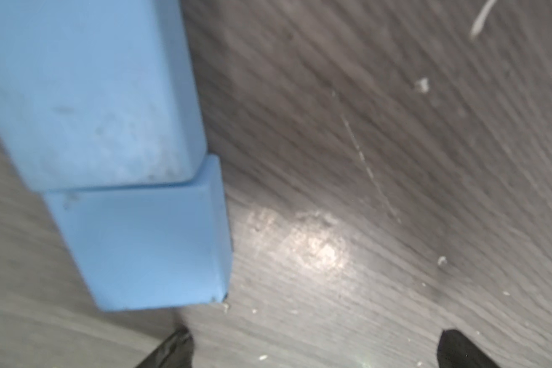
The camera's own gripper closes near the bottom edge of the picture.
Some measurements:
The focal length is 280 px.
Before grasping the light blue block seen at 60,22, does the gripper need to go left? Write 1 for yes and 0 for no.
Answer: 1
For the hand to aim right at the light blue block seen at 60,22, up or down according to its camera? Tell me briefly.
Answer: Looks like up.
